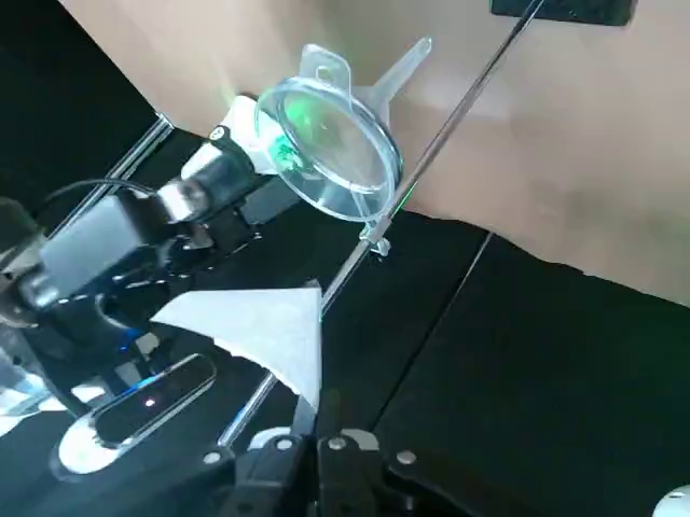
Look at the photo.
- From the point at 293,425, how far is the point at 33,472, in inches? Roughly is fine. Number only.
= 50
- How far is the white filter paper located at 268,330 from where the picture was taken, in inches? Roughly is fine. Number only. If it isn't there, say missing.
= 6
